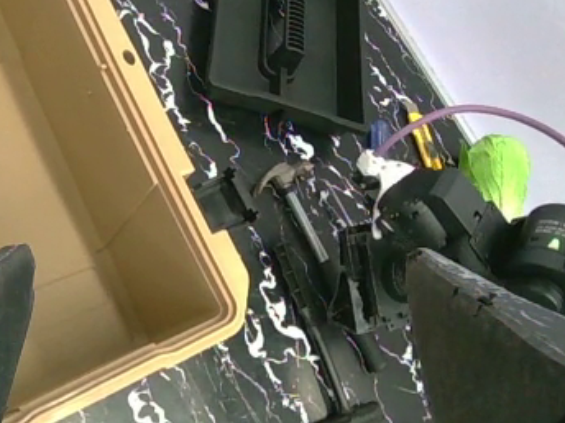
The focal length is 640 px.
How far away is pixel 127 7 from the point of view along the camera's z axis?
714 mm

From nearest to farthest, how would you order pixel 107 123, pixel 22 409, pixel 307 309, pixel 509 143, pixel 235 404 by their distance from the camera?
pixel 22 409
pixel 107 123
pixel 235 404
pixel 307 309
pixel 509 143

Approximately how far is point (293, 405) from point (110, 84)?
0.360 meters

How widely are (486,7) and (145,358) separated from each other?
0.712 metres

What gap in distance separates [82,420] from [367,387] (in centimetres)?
29.7

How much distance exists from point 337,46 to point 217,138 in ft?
0.797

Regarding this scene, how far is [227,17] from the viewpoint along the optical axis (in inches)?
30.59

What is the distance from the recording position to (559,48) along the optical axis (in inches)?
33.22

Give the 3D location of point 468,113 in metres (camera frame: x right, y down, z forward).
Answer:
(0.262, -0.139, 0.927)

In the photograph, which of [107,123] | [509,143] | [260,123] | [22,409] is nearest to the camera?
[22,409]

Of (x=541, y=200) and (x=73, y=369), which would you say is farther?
(x=541, y=200)

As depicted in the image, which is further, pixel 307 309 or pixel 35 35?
pixel 307 309

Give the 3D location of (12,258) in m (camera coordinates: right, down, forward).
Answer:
(-0.058, 0.010, 0.133)

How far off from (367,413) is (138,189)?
13.35 inches

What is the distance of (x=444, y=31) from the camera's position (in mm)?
954

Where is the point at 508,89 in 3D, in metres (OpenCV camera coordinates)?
(0.314, -0.172, 0.918)

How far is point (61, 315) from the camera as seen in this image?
55.6 centimetres

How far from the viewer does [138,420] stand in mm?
565

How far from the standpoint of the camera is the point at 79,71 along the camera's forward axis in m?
0.512

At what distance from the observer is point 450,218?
1.599ft

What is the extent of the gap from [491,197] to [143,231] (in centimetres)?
44.4

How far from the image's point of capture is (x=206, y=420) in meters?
0.595

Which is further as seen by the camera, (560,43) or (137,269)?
(560,43)
